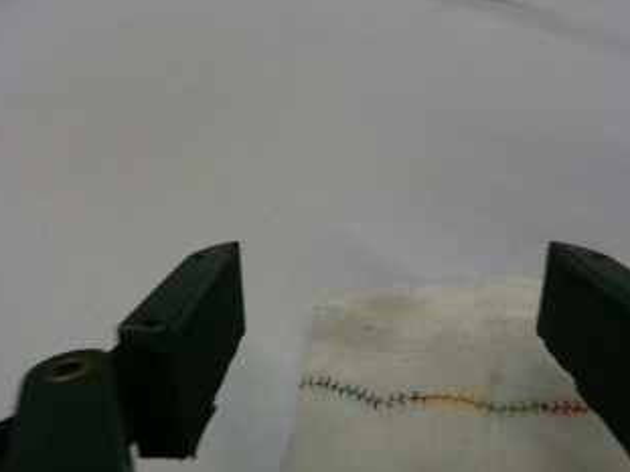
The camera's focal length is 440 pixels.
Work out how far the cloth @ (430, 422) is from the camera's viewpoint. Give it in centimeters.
12.2 centimeters.

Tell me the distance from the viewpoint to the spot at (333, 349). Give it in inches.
5.5 inches.

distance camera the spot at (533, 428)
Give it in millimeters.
102 millimeters.

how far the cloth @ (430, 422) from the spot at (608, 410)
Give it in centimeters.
5.9 centimeters.

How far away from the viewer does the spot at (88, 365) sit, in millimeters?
67 millimeters.

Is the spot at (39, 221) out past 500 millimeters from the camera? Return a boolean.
False

